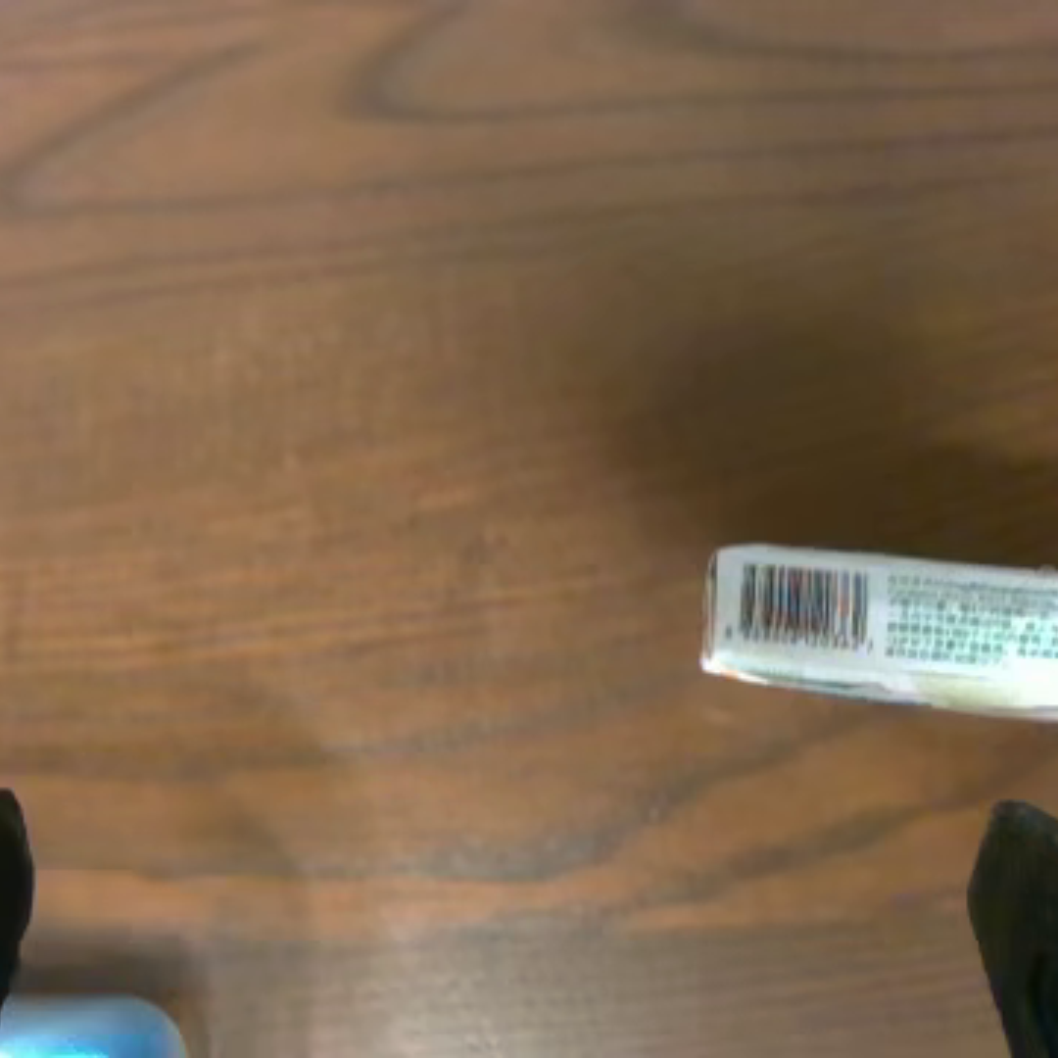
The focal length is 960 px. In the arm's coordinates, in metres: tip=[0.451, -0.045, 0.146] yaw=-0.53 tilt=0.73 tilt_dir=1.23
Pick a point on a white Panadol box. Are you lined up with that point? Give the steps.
White Panadol box: pixel (1041, 645)
Going straight down, the gripper lands at: (603, 833)
Error right in the image: about 0.092 m
Error up in the image: about 0.037 m
Image right, in the arm's axes = (cos(yaw), sin(yaw)) = (cos(-0.53), sin(-0.53)) = (0.863, -0.506)
Image up, in the arm's axes = (-sin(yaw), cos(yaw)) = (0.506, 0.863)
Move = error right * image right + error up * image up = 0.092 * (0.863, -0.506) + 0.037 * (0.506, 0.863) = (0.098, -0.015) m
Goal = tip + move = (0.451, -0.045) + (0.098, -0.015) = (0.549, -0.060) m
Length of the move = sqrt(0.098^2 + (-0.015)^2) = 0.099 m
Lined up (within 0.02 m)? 0.099 >= 0.02, so no
